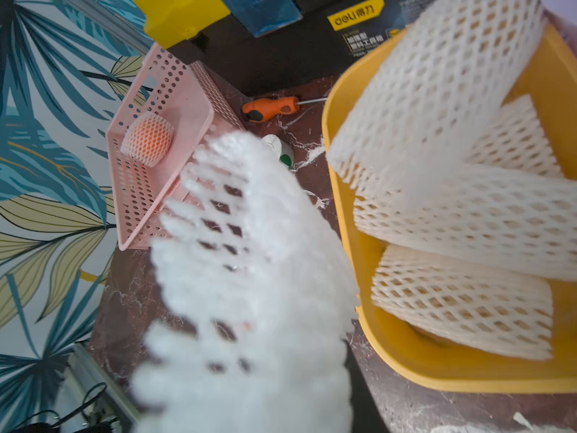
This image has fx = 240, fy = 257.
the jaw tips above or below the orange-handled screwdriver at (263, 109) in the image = below
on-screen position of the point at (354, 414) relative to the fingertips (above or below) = below
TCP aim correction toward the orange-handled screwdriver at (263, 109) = 83 millimeters left, 56 millimeters up
